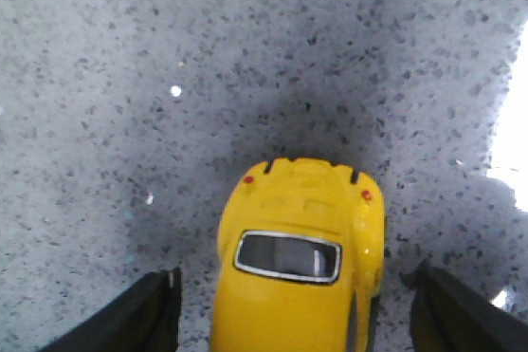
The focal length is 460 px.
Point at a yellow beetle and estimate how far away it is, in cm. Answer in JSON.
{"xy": [300, 234], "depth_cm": 11.3}
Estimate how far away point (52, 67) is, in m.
0.156
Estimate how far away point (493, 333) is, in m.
0.080
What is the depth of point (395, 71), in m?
0.130
